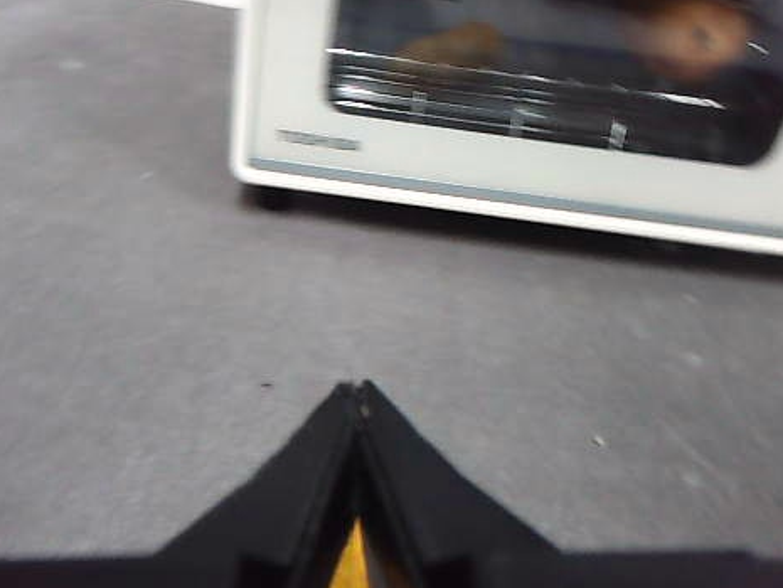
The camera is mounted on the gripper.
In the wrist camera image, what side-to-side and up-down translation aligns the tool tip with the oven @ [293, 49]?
Needs 3.0 centimetres left and 3.4 centimetres up to point at the oven @ [293, 49].
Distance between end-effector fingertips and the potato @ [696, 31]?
Roughly 29.8 centimetres.
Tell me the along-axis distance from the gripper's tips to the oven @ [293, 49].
Roughly 26.5 centimetres.
